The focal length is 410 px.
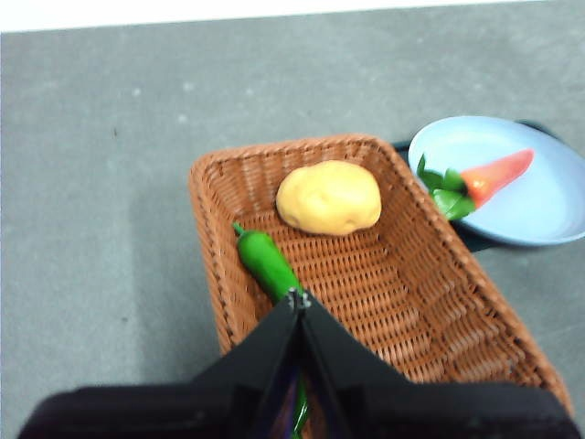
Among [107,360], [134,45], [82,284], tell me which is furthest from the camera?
[134,45]

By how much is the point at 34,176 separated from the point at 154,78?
0.215 meters

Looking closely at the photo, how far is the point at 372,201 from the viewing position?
35.3 cm

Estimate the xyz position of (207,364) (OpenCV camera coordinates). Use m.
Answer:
(-0.068, 0.107, 0.309)

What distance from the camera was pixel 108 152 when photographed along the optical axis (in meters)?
0.457

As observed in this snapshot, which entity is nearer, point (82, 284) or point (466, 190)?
point (82, 284)

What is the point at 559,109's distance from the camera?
1.945 ft

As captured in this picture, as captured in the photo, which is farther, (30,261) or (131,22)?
(131,22)

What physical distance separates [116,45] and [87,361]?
0.490 m

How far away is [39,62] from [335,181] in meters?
0.478

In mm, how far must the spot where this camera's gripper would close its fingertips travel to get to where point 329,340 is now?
38

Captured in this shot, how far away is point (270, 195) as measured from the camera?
1.328 ft

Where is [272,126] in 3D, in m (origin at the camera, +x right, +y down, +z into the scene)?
(-0.033, -0.115, 0.512)

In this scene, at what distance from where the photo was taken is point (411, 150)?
0.467 m

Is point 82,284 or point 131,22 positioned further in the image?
point 131,22

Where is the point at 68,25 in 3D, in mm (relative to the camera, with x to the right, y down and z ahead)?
(-352, -297, 634)

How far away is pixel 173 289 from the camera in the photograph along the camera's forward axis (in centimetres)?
34.9

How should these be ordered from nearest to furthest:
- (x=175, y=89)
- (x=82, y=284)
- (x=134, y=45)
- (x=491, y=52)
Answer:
(x=82, y=284), (x=175, y=89), (x=134, y=45), (x=491, y=52)

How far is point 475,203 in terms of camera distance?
395 millimetres

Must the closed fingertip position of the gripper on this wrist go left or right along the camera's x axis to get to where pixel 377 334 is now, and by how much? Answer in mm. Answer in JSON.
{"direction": "right", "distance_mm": 60}

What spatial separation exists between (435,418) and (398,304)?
30.3cm

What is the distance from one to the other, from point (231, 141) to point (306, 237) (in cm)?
17.1

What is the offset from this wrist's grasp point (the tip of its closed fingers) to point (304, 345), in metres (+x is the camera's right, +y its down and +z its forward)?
(0.002, 0.006, -0.025)

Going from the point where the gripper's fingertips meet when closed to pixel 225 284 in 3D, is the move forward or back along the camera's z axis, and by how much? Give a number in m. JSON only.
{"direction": "forward", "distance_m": 0.150}

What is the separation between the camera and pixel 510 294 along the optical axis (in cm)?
37.3

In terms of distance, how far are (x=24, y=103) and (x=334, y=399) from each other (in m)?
0.573

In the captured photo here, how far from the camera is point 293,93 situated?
0.566m
